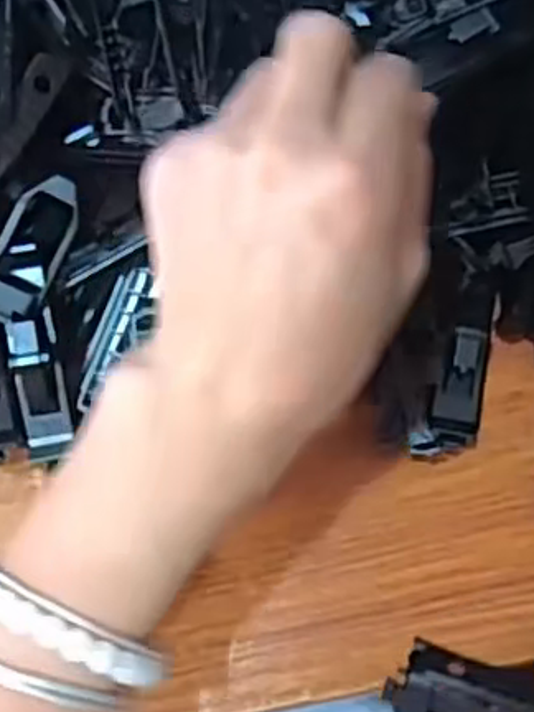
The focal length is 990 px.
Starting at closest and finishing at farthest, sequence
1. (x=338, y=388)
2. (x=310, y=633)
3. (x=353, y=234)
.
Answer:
(x=353, y=234) < (x=338, y=388) < (x=310, y=633)

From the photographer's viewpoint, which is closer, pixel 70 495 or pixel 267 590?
pixel 70 495

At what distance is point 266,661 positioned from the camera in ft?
1.079

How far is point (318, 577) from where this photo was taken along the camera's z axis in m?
0.340

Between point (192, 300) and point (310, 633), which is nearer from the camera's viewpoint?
point (192, 300)

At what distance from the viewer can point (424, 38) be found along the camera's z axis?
34.0 cm

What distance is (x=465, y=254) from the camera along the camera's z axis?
35.1 centimetres

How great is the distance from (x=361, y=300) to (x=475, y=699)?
115mm

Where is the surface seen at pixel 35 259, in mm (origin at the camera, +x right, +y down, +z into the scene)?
(-79, -33, 335)

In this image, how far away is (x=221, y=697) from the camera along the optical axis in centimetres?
32.4

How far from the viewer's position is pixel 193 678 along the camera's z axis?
326mm

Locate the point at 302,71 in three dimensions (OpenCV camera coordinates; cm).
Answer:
(0.9, -7.3, 25.0)

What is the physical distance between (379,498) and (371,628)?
0.144ft

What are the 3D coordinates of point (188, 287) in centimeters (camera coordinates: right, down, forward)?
(-2.0, -1.8, 25.8)

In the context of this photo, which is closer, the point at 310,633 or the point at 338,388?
the point at 338,388

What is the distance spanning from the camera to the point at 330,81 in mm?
251

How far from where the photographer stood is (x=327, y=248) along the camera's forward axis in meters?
0.236

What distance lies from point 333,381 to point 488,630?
12.9cm

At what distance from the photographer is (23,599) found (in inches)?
9.69

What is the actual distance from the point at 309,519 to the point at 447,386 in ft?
0.226

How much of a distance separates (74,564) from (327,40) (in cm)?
15.0

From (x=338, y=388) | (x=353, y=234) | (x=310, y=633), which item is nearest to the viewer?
(x=353, y=234)

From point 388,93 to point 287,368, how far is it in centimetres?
7.9
